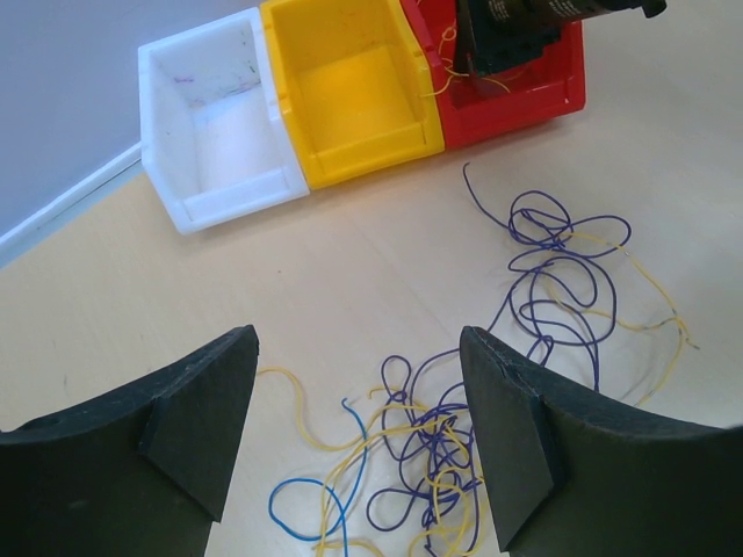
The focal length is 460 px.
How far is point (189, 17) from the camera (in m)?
0.425
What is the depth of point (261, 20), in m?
0.406
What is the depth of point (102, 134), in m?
0.460
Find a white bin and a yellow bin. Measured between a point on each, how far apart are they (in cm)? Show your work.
White bin: pixel (221, 163), depth: about 45.4 cm
Yellow bin: pixel (352, 74), depth: about 46.6 cm
Gap in the image plane: about 16.1 cm
Depth gap = 46.6 - 45.4 = 1.2 cm
Straight-line distance = sqrt(gap in the image plane^2 + depth gap^2) = sqrt(16.1^2 + 1.2^2) = 16.1 cm
